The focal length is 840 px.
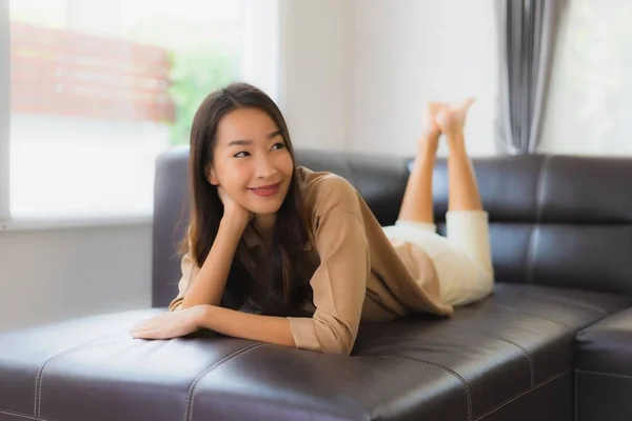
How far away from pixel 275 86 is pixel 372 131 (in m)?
0.67

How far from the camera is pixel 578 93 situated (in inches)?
144

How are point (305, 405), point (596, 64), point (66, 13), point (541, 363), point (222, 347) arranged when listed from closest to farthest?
point (305, 405) < point (222, 347) < point (541, 363) < point (66, 13) < point (596, 64)

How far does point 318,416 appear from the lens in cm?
139

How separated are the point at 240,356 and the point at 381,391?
12.3 inches

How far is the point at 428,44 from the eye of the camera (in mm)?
4098

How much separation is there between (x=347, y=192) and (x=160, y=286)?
896 millimetres

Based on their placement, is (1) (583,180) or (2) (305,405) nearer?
(2) (305,405)

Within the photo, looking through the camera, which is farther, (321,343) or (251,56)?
(251,56)

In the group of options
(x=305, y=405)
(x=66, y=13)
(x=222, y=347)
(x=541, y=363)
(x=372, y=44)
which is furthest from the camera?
(x=372, y=44)

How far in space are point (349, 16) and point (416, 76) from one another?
0.51 metres

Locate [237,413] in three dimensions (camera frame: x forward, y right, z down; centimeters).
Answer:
(146, -14, 35)

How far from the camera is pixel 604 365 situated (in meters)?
2.17

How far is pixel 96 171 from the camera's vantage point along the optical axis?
10.1 feet

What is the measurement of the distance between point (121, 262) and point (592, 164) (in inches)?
69.1

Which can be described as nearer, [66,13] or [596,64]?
[66,13]

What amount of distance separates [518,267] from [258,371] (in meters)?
1.77

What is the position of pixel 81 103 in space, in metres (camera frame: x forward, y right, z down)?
(2.99, -0.84, -0.38)

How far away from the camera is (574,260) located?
9.80 feet

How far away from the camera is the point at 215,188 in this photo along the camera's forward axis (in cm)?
201

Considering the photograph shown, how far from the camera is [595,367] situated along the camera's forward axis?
219 centimetres

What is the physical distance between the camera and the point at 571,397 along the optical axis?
222 centimetres

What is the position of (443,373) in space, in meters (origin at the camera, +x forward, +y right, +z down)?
(1.68, 0.26, 0.33)
